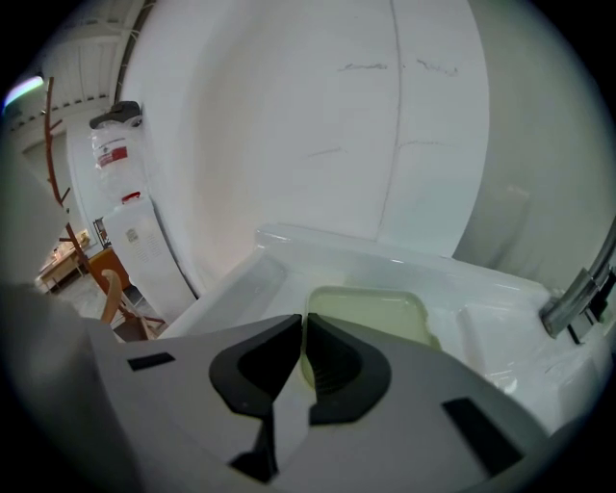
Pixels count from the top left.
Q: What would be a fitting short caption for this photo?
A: Robot gripper reaching over a white sink
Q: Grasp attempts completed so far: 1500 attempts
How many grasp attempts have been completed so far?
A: 1500 grasp attempts have been completed so far.
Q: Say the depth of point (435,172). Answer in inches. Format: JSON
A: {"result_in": 4.1}
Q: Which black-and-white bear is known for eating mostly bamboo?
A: The giant panda
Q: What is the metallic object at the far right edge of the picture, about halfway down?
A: It looks like a metal faucet.
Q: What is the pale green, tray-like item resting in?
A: It is resting in a white sink.
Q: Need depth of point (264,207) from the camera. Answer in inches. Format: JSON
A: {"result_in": 8.5}
